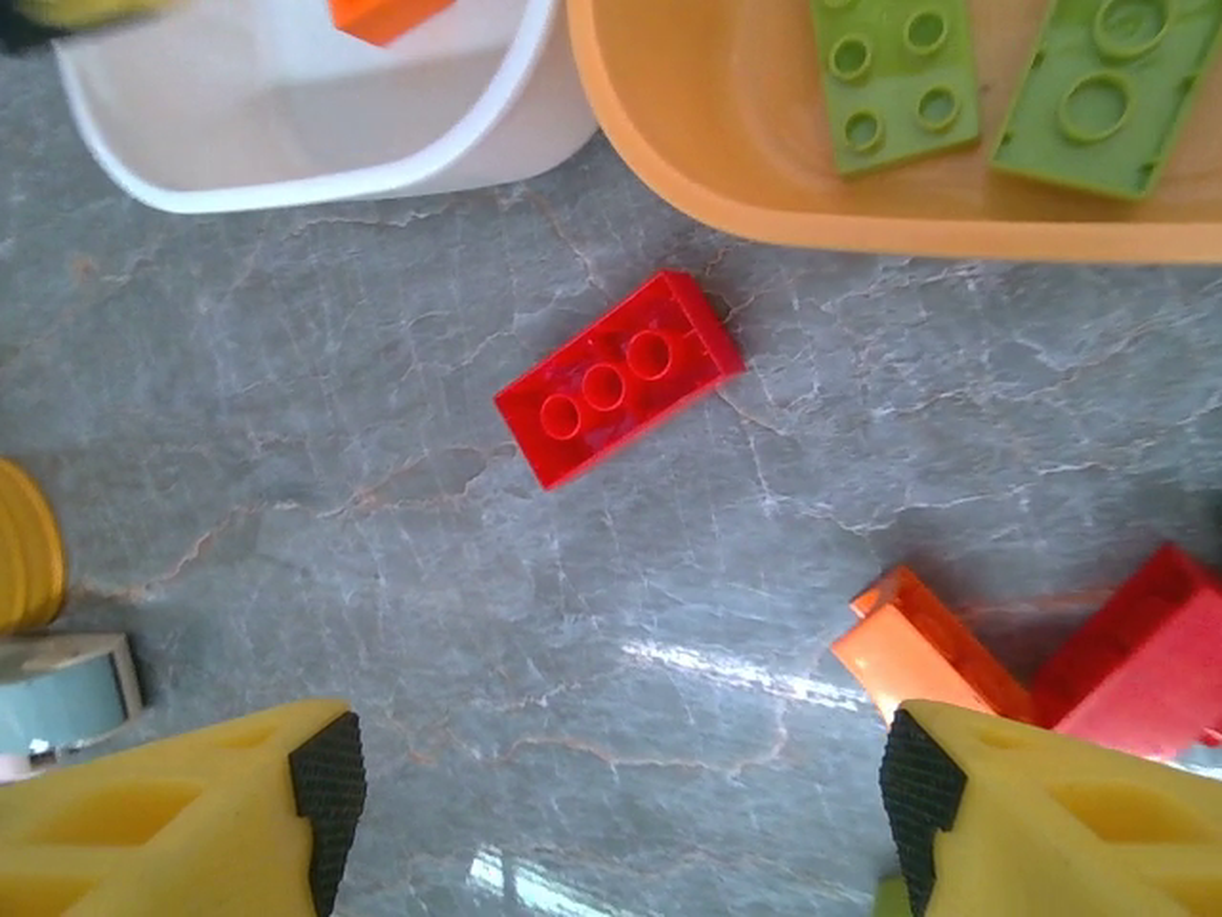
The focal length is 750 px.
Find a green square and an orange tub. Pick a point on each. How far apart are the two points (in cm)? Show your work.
Green square: at (898, 65), depth ≈ 16.5 cm
Orange tub: at (701, 86), depth ≈ 17.6 cm
Offset across the image ≈ 4.3 cm
Depth offset = 17.6 - 16.5 = 1.1 cm
Straight-line distance = √(offset across the image² + depth offset²) = √(4.3² + 1.1²) = 4.4 cm
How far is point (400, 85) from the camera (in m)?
0.235
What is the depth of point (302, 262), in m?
0.269
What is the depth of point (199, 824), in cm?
6.2
